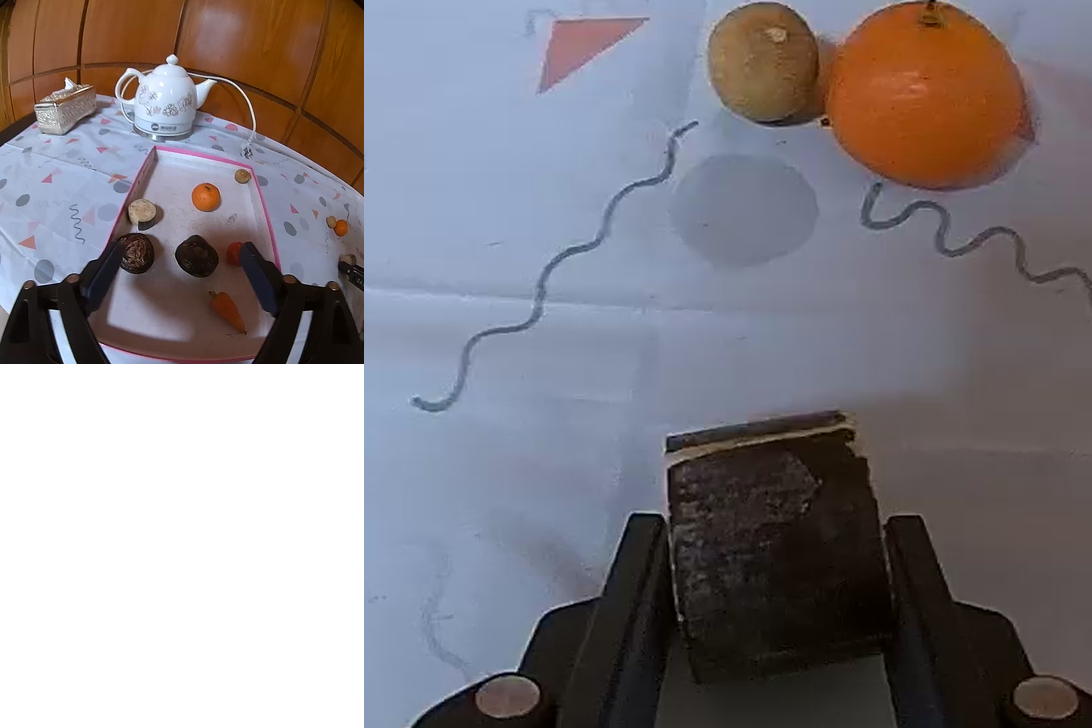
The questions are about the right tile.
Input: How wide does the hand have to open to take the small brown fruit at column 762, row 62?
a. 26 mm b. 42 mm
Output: a
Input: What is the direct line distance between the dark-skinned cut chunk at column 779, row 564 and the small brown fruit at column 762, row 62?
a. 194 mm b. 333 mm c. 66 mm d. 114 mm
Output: d
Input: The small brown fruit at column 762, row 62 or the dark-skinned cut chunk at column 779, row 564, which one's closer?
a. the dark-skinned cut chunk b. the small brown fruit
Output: a
